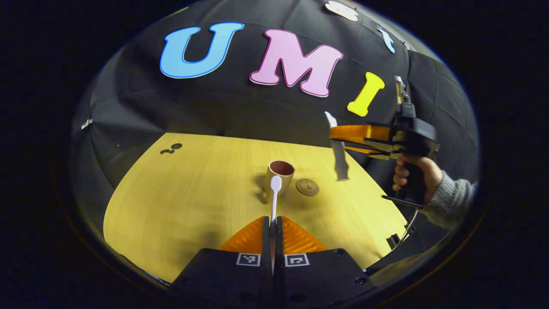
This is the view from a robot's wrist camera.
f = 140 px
Given 30 cm, is the point at [320, 182] nearer the camera than that?
No.
Given 4 cm, is the point at [304, 236] nearer the camera than that?
No.
Given 70 cm, is the point at [190, 171] nearer the camera than that?
Yes.
Given 40 cm, is the point at [197, 235] nearer the camera than that?
Yes.
